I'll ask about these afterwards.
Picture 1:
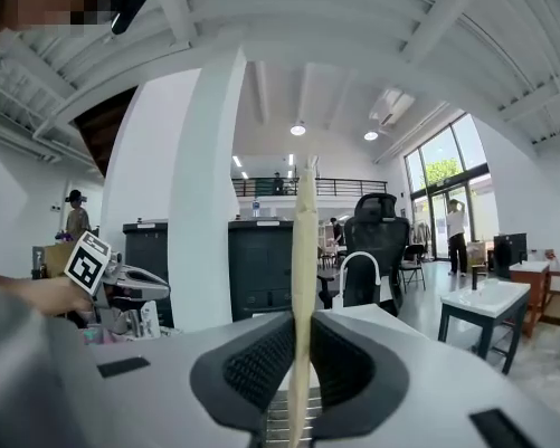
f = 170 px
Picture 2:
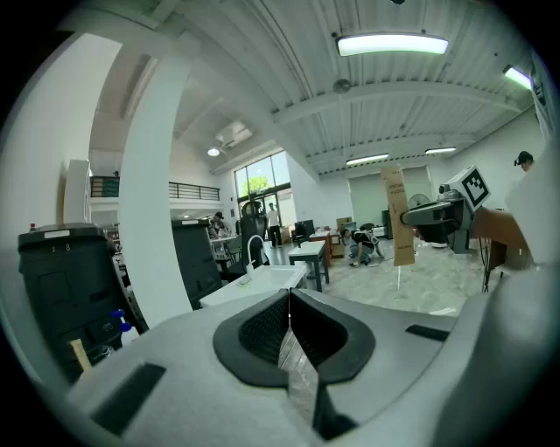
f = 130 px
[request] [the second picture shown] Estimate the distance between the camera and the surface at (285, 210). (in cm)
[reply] 580.8cm
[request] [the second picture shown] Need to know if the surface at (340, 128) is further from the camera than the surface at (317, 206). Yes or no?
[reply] no
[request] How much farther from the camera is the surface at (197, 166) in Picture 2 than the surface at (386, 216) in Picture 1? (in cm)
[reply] 480.8cm
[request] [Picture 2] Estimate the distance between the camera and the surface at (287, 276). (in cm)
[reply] 101.5cm
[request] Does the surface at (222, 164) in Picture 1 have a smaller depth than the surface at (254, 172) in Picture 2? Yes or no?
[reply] yes
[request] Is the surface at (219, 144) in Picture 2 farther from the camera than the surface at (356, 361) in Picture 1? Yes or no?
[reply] yes
